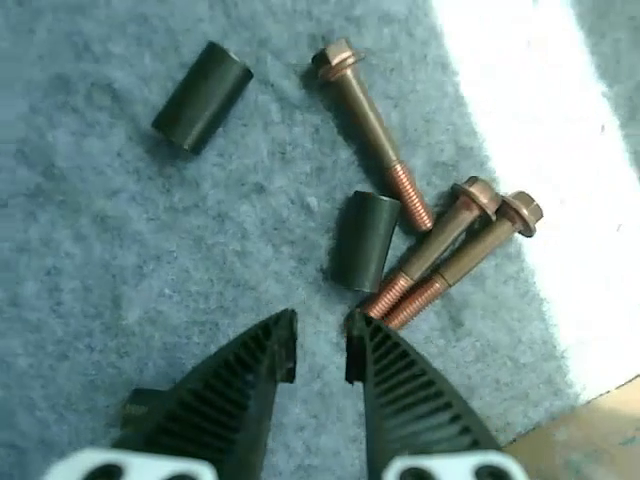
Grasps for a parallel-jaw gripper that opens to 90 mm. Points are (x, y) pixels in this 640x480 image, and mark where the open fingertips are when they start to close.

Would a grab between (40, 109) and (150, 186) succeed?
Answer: No

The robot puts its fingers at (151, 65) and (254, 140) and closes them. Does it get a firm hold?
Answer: Yes

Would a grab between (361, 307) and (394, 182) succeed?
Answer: Yes

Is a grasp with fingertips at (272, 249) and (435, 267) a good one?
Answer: No

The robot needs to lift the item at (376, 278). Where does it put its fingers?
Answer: [[354, 318], [370, 156]]

